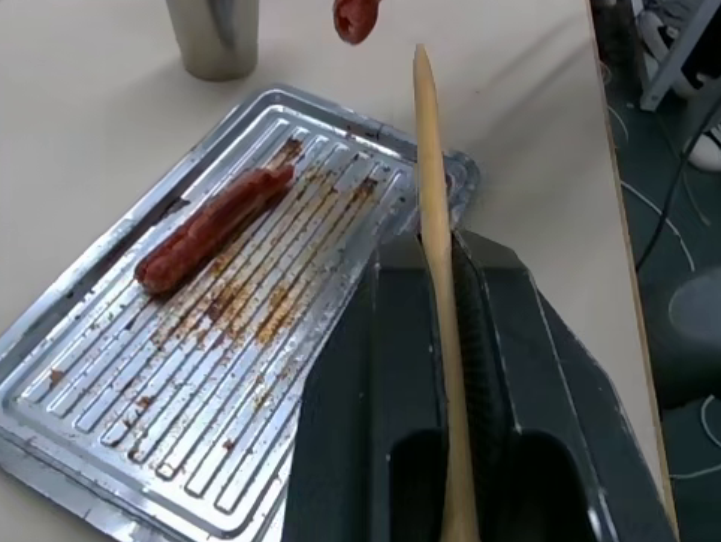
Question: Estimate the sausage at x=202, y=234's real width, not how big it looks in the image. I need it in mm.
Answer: Approximately 17 mm

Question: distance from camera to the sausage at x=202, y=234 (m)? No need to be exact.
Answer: Approximately 0.27 m

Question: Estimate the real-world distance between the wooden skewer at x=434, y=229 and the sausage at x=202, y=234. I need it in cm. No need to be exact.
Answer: Approximately 20 cm

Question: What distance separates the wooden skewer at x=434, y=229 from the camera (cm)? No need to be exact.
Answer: Approximately 10 cm

